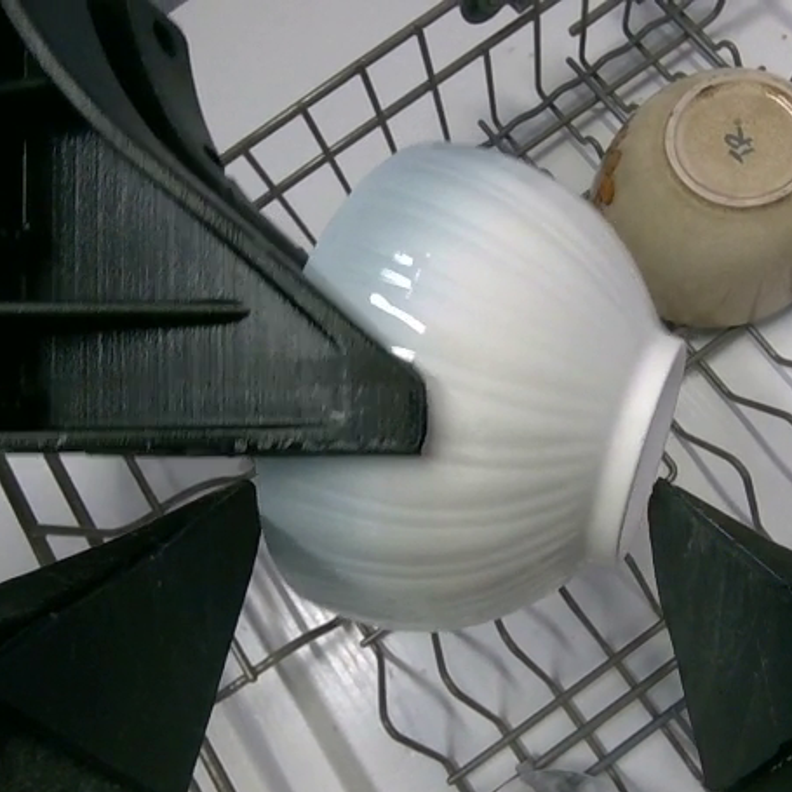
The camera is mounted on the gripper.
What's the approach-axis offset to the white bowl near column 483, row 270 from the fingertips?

approximately 1.6 centimeters

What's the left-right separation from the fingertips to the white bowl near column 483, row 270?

right 0.7 centimeters

